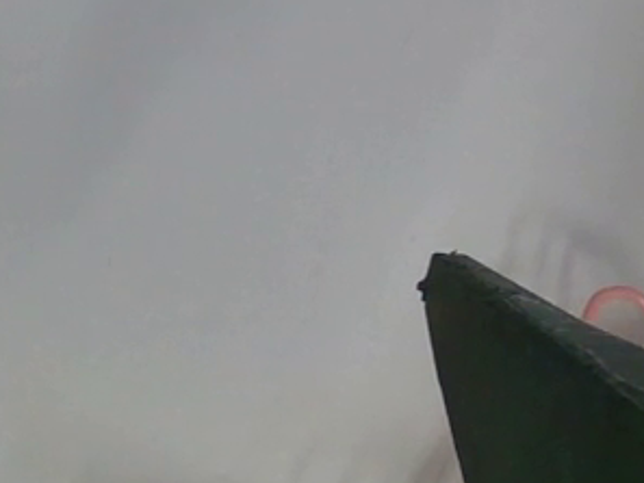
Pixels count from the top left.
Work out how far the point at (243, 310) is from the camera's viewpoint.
Approximately 32.7 cm
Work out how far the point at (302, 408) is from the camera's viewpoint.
Approximately 32.2 cm
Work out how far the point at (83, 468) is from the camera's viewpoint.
Approximately 29.3 cm
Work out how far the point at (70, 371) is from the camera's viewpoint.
Approximately 30.1 cm
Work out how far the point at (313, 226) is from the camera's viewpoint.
Approximately 34.6 cm
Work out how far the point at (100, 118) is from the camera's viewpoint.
Approximately 33.5 cm
